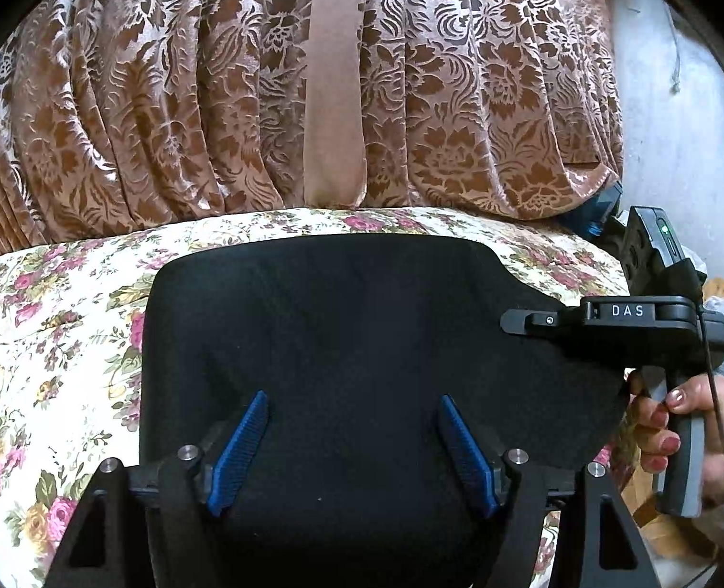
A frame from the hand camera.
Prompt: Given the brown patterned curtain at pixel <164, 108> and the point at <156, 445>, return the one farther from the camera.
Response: the brown patterned curtain at pixel <164, 108>

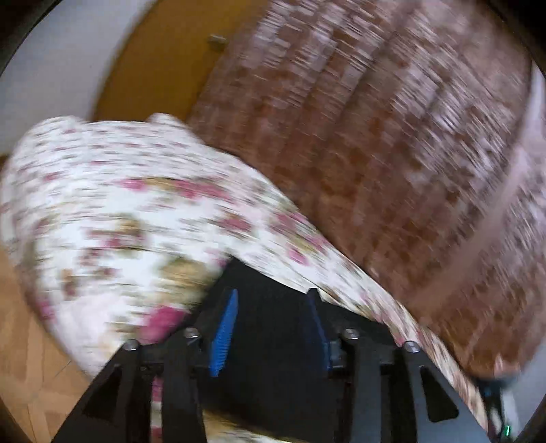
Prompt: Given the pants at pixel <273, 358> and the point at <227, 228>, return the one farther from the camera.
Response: the point at <227, 228>

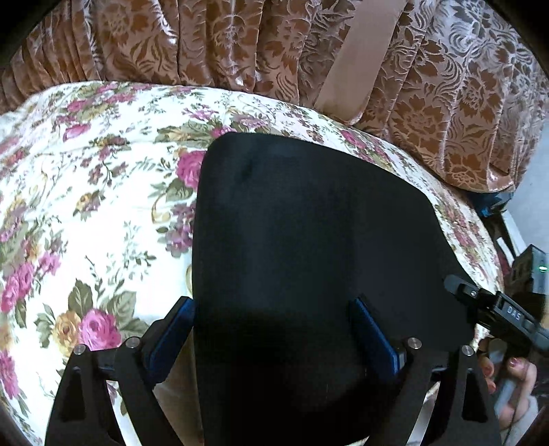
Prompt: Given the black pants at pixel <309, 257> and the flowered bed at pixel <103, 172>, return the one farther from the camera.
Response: the flowered bed

